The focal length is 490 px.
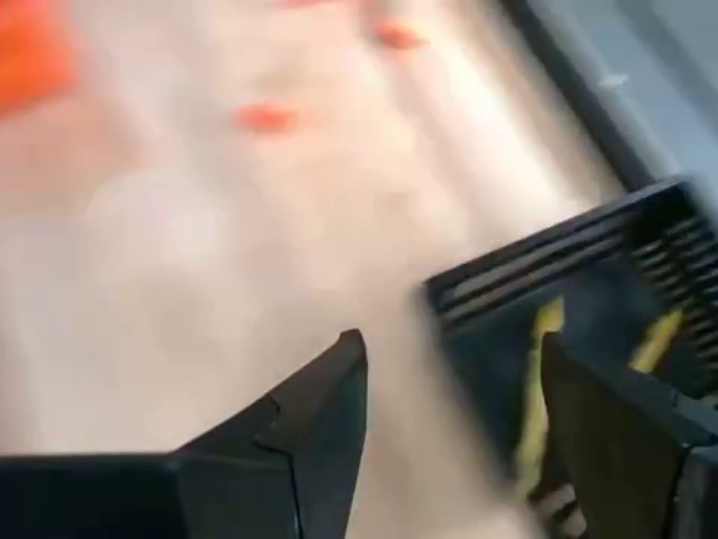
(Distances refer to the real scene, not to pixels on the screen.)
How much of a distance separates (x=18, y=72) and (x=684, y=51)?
1.75 metres

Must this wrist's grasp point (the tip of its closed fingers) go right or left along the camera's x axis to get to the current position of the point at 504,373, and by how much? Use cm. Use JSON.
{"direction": "right", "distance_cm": 4.8}

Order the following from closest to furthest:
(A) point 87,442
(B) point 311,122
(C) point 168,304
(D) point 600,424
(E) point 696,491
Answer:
(E) point 696,491 → (D) point 600,424 → (A) point 87,442 → (C) point 168,304 → (B) point 311,122

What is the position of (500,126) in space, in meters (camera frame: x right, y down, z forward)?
(0.087, -0.087, 0.288)

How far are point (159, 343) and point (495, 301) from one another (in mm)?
157

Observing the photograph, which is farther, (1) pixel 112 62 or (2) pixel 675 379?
(1) pixel 112 62

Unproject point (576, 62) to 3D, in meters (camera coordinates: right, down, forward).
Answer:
(0.139, -0.132, 0.294)

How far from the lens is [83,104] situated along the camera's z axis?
0.886 feet

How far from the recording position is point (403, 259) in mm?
251

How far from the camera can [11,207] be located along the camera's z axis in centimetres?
24.6

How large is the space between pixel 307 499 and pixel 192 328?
7.11 inches

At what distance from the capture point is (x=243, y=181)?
261mm

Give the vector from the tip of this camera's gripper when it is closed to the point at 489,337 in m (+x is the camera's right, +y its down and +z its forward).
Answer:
(0.042, 0.016, 0.130)

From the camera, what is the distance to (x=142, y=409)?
0.22 m

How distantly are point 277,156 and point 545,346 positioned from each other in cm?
20.3

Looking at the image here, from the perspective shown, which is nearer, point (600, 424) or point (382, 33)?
point (600, 424)

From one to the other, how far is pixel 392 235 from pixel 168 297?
11.2 cm

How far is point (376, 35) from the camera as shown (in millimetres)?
306

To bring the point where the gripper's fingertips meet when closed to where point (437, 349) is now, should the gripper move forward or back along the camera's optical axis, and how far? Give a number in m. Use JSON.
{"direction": "forward", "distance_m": 0.128}

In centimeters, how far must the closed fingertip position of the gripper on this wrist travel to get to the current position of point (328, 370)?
3.7

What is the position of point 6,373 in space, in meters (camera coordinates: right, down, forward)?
(-0.146, 0.043, 0.219)

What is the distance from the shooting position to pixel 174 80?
28.1 cm

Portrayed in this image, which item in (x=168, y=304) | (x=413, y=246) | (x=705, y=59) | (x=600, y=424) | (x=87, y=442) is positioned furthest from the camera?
(x=705, y=59)

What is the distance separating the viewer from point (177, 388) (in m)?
0.22

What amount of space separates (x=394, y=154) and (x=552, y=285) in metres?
0.11

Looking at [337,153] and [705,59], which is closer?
[337,153]

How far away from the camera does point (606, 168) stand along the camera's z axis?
0.28m
